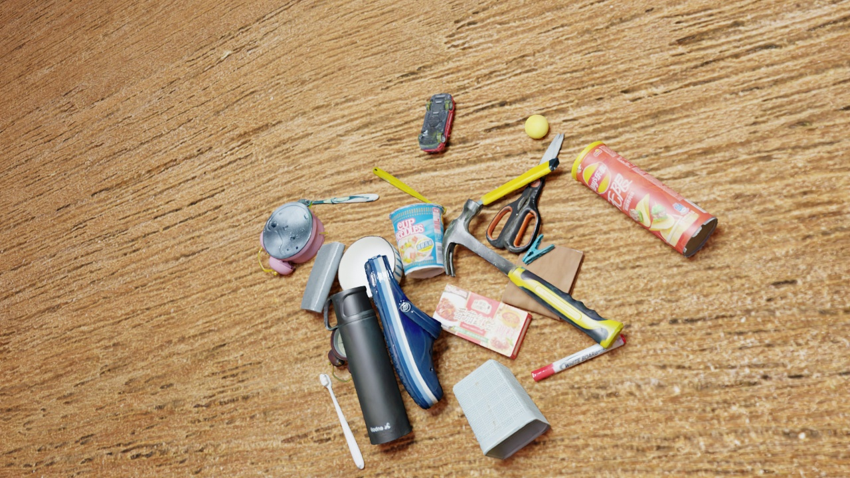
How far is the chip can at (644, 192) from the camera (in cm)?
90.8
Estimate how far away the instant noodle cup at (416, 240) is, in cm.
104.2
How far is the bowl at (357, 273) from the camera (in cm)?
107.4
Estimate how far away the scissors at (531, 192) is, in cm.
102.5
